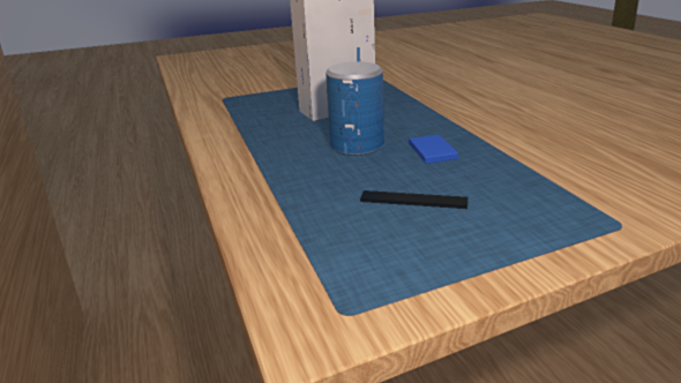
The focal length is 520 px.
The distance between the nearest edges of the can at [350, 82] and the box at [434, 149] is 3.4 centimeters.
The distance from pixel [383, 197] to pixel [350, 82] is 15.8 centimeters.
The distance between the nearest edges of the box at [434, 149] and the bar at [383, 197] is 8.8 centimeters.
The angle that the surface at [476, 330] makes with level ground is 90 degrees.
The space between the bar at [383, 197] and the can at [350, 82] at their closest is 10.1 centimeters.
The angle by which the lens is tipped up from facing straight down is 62 degrees.
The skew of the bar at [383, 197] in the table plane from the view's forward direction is 75 degrees.
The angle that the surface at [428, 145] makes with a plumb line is 90 degrees.
